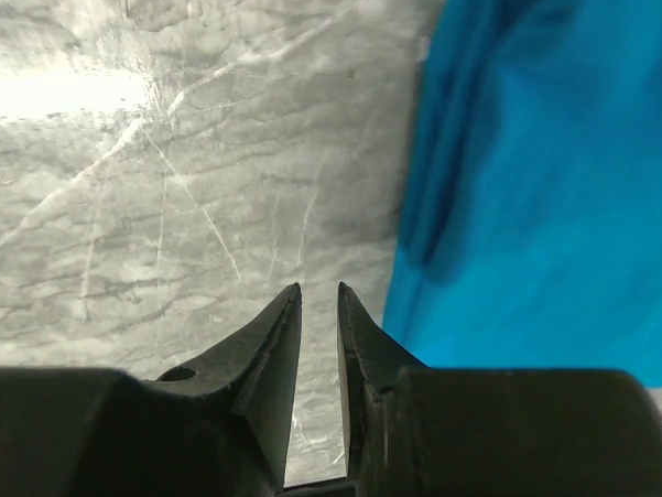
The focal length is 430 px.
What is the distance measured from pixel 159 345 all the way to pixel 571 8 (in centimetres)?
18.8

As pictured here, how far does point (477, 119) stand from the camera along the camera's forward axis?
0.431 feet

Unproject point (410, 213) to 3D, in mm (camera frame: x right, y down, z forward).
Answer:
(29, -13, 159)

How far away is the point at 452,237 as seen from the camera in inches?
6.27

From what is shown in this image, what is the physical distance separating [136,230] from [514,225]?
0.134 m

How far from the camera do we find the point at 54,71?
0.366 feet

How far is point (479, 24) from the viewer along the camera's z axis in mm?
117

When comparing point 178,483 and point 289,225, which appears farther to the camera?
point 289,225

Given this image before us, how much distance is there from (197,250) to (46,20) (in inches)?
3.14

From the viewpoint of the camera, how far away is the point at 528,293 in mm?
182

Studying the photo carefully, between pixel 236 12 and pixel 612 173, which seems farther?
pixel 612 173

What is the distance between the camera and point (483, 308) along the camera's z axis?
0.607 feet

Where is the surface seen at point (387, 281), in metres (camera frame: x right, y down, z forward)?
(0.024, 0.014, 0.183)

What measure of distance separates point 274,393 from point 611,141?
0.447 feet

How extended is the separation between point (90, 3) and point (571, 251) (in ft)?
0.586

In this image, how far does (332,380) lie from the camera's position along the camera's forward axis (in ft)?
0.730

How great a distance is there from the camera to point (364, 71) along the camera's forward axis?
0.410ft

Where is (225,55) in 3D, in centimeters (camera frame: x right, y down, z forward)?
(-2.9, -5.2, 11.6)

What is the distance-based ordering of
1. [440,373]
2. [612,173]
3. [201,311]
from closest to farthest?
[440,373] < [612,173] < [201,311]

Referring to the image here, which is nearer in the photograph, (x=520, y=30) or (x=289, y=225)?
(x=520, y=30)

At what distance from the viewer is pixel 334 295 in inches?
7.21

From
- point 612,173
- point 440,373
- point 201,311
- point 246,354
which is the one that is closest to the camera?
point 440,373

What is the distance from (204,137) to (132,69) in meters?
0.026
